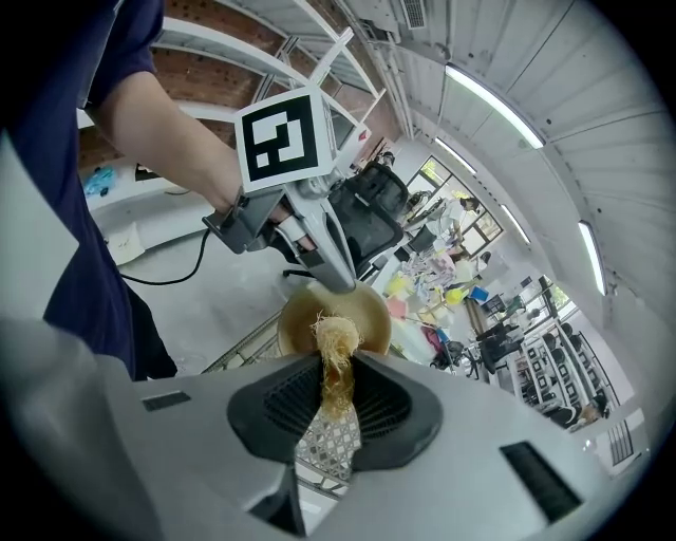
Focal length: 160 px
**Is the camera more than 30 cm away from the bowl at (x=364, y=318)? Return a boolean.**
false

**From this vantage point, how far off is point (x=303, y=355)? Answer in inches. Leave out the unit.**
3.7

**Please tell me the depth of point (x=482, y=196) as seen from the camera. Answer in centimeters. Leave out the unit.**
348.0

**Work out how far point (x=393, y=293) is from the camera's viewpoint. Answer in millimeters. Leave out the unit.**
701

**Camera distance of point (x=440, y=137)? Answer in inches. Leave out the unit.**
101.8

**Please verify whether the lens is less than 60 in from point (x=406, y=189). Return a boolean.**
true

